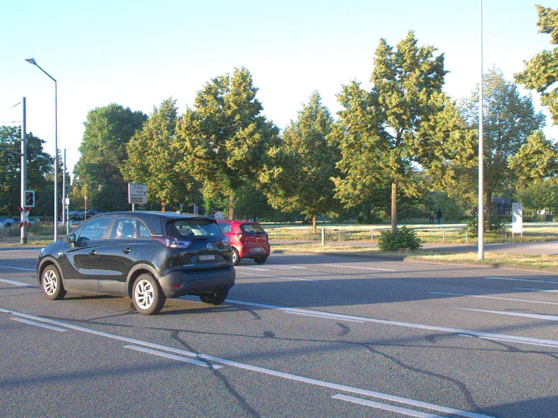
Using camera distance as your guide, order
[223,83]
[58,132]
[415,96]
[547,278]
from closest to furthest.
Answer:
[547,278] < [415,96] < [223,83] < [58,132]

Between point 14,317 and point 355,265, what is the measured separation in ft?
42.7

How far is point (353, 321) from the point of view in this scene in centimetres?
905

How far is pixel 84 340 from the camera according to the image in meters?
7.39

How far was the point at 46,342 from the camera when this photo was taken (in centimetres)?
728

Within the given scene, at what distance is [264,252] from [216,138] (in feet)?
43.8

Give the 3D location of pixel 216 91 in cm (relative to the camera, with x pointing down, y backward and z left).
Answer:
(-623, -3348, 349)

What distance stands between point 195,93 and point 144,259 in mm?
25440

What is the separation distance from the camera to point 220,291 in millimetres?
9254

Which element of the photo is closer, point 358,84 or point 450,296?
point 450,296

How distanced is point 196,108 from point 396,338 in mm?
27476

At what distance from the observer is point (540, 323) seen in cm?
916

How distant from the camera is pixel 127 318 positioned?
9.19 m

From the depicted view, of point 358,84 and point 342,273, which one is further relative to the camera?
point 358,84

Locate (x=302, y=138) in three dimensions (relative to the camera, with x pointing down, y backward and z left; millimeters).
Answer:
(-4323, -38649, -1507)

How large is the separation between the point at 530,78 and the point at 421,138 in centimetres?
514

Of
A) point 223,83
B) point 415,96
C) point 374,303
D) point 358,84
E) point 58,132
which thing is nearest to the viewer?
point 374,303

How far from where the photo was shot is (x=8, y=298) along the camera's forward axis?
1126cm

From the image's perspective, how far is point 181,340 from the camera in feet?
24.4

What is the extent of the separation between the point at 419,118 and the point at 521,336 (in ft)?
62.5

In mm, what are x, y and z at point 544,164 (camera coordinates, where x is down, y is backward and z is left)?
(-1476, -20797, -9145)

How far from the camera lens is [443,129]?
24.9m
